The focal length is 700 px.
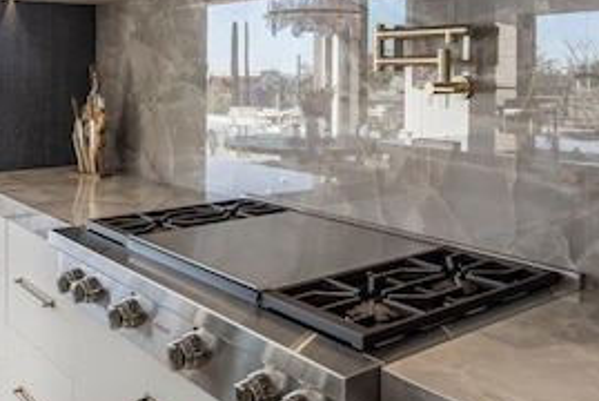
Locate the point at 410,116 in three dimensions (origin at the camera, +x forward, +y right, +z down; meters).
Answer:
(1.65, 0.26, -0.20)

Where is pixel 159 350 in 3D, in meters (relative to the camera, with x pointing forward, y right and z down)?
(1.40, -0.28, 0.29)

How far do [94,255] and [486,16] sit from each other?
1.02 metres

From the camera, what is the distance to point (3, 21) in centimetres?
272

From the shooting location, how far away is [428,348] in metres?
1.05

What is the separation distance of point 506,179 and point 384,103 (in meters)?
0.38

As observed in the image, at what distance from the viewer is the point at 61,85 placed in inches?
115

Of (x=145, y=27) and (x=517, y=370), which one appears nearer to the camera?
(x=517, y=370)

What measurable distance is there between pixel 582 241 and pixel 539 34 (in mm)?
406

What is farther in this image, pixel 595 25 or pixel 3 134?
pixel 3 134

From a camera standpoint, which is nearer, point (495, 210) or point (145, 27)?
point (495, 210)

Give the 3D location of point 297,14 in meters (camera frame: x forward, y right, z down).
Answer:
(1.94, -0.01, -0.53)

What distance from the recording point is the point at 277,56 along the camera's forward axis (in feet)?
6.69

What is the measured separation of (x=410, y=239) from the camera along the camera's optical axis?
1655 mm

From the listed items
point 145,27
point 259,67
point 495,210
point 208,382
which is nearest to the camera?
point 208,382

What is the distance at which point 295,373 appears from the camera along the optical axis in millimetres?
1057

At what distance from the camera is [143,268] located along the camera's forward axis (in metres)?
1.49

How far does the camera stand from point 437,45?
61.7 inches

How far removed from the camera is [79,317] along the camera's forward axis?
5.89 ft

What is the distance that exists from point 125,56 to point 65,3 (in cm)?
38

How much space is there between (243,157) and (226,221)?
394 mm

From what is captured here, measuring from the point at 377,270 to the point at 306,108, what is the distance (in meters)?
0.69

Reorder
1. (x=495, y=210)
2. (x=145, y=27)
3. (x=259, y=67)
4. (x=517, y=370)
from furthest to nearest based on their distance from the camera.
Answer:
1. (x=145, y=27)
2. (x=259, y=67)
3. (x=495, y=210)
4. (x=517, y=370)
